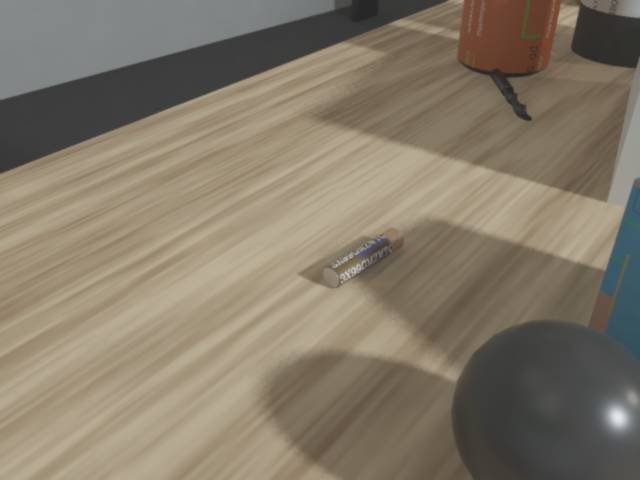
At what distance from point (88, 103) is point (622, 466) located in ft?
8.13

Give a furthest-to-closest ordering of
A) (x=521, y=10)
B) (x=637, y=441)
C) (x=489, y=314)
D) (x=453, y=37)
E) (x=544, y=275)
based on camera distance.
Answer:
(x=453, y=37)
(x=521, y=10)
(x=544, y=275)
(x=489, y=314)
(x=637, y=441)

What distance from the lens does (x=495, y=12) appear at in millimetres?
471

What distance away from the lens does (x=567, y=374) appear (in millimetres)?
157

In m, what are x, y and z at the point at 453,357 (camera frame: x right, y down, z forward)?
(0.051, 0.045, 0.239)

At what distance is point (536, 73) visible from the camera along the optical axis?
0.50 m

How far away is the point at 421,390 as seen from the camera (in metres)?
0.23

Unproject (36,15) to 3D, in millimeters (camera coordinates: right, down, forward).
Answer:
(-1072, -849, 2376)

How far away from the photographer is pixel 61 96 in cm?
242.9

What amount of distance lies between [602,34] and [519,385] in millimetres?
450

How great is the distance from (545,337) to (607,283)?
74 millimetres

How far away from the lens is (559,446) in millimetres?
151

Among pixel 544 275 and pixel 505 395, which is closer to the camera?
pixel 505 395

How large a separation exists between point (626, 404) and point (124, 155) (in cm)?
31.3

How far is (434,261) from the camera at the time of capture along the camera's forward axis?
0.954ft

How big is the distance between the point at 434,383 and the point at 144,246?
0.502 feet

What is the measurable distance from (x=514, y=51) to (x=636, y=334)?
31.7 cm

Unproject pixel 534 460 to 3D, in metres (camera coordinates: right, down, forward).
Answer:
(0.052, 0.054, 0.154)

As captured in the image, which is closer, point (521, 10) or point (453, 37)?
point (521, 10)

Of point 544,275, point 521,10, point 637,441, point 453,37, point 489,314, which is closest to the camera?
point 637,441

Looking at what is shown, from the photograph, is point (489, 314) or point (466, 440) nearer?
point (466, 440)

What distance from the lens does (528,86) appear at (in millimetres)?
481

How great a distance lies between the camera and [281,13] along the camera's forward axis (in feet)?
10.69
